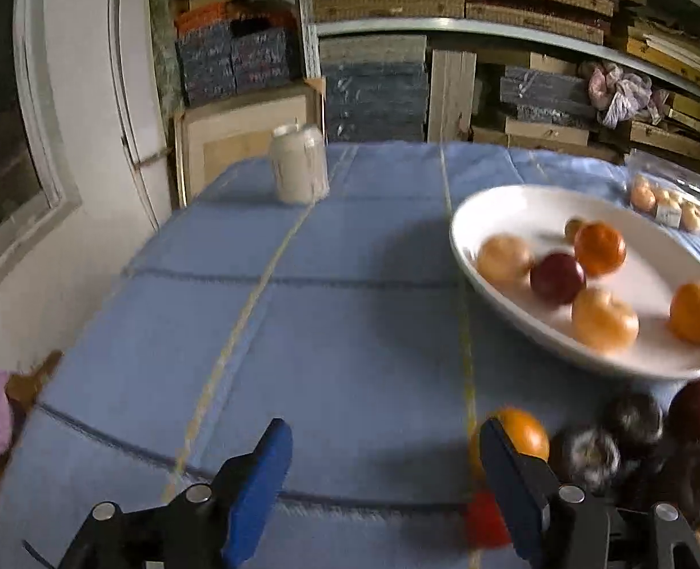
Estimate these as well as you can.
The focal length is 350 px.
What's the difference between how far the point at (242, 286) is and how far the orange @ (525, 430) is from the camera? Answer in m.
0.163

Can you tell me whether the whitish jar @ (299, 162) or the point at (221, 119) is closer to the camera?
whitish jar @ (299, 162)

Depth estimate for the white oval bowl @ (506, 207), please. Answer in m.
0.313

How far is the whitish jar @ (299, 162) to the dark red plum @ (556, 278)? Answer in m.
0.294

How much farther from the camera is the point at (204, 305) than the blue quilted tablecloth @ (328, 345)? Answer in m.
0.046

